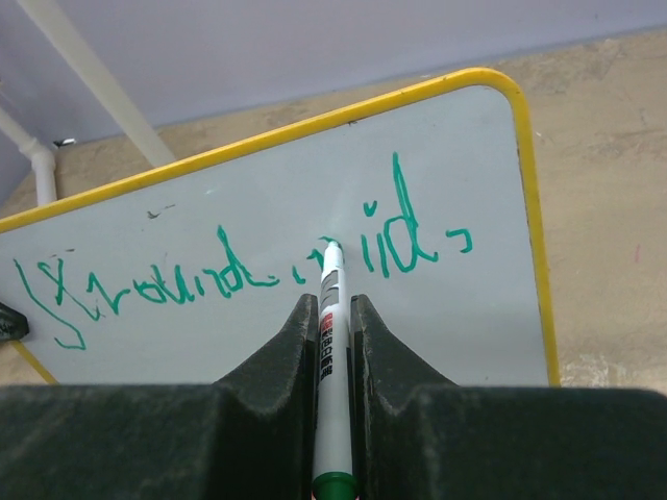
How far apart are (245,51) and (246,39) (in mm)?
19

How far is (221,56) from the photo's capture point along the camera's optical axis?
654mm

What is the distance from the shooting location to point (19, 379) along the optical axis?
46.9cm

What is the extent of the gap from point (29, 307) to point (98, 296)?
4.6 centimetres

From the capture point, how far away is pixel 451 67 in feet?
1.913

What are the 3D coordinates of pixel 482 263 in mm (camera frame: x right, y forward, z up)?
(67, 203, -6)

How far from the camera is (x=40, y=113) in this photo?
0.806 metres

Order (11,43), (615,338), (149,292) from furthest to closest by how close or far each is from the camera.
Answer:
(11,43), (615,338), (149,292)

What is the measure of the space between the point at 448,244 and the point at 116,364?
200 mm

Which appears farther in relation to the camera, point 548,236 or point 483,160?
point 548,236

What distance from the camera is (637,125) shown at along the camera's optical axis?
0.401 meters

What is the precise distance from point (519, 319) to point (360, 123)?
11.8 cm

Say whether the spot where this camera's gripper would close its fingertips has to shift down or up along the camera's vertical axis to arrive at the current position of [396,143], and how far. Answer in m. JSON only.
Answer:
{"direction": "up", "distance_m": 0.072}

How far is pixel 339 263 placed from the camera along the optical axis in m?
0.188

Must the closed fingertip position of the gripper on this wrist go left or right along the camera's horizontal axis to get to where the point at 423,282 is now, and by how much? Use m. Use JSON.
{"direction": "right", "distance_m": 0.042}

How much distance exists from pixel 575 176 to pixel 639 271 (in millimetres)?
107

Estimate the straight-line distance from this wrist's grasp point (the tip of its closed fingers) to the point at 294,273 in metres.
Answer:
0.076

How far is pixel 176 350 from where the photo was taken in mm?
252

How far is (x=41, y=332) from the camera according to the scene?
25.9 centimetres

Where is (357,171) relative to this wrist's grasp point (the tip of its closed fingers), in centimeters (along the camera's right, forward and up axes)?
(1.0, 4.4, 6.1)

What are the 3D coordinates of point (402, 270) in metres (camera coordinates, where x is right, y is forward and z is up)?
(0.032, 0.212, -0.010)

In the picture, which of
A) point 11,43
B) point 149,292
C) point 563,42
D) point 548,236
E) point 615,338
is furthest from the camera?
point 11,43

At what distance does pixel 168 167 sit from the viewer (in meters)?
0.202

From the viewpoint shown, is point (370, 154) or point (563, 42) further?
point (563, 42)

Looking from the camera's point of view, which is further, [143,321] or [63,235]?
[143,321]

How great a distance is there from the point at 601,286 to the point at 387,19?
1.378ft

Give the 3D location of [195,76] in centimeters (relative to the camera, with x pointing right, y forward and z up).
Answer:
(-20.9, 68.9, 26.2)
